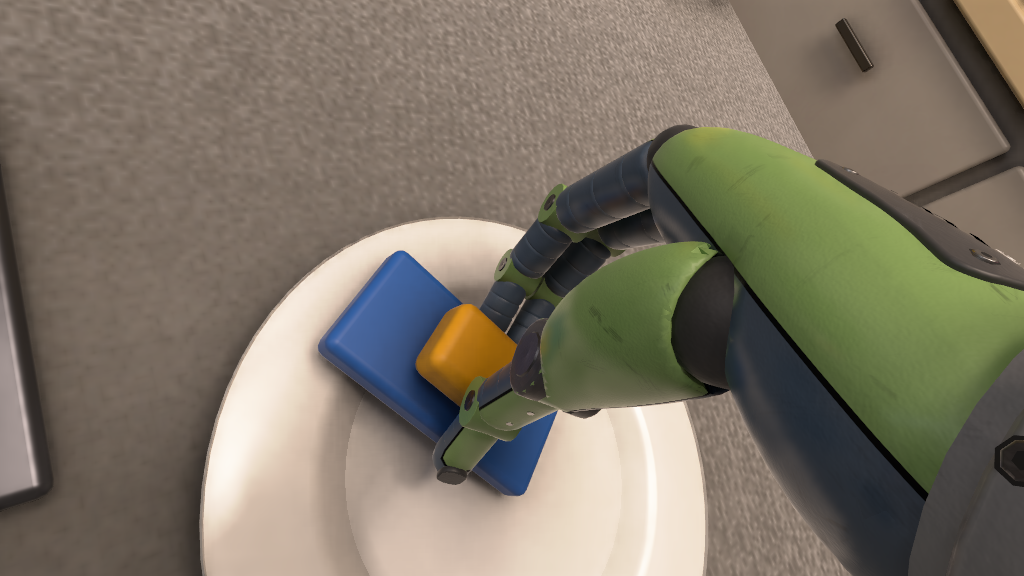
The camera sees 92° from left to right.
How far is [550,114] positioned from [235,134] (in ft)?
0.625

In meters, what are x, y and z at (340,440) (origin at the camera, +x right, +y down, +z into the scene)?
(-0.061, 0.054, 0.177)

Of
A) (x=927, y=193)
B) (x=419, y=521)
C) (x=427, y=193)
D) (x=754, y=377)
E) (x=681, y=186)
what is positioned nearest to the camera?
(x=754, y=377)

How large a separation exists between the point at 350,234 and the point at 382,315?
58mm

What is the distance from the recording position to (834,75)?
1063mm

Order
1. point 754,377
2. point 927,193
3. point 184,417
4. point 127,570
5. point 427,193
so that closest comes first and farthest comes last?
1. point 754,377
2. point 127,570
3. point 184,417
4. point 427,193
5. point 927,193

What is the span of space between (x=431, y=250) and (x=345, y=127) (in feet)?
0.254

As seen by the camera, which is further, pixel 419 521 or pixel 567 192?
pixel 419 521

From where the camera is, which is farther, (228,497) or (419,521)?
(419,521)

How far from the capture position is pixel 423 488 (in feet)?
0.623

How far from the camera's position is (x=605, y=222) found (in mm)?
157

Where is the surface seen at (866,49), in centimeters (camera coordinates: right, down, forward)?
(72.2, -48.6, 101.2)

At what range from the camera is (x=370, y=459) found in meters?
0.184

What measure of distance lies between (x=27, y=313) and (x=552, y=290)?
17.0 centimetres

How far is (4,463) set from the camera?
0.433ft

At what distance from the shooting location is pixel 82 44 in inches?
7.42

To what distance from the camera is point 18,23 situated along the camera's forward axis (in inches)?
7.07

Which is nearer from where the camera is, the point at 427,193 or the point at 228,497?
the point at 228,497

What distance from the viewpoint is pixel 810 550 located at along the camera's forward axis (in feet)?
0.995

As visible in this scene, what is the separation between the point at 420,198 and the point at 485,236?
3.9 cm

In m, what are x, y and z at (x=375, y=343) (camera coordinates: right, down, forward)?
(-0.048, 0.019, 0.173)

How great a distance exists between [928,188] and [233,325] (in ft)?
4.132

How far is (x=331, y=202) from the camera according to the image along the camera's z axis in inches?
8.63
